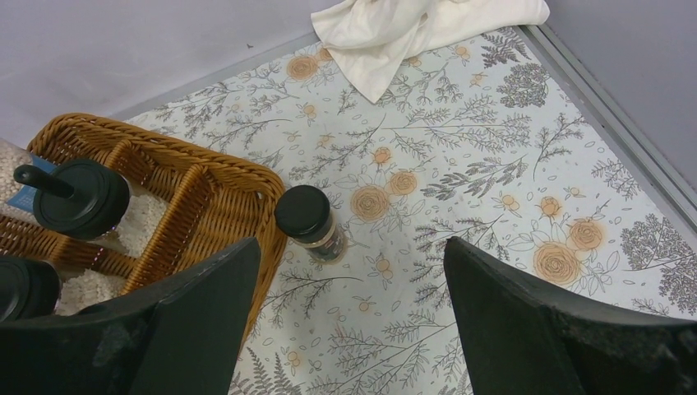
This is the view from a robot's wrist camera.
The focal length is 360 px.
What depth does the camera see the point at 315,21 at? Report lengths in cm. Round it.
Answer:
46
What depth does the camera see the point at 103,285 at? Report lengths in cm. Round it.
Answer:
32
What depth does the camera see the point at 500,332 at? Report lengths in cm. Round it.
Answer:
9
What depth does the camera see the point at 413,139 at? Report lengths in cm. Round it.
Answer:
39
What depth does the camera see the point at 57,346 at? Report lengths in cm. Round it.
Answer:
5
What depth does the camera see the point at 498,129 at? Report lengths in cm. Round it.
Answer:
38
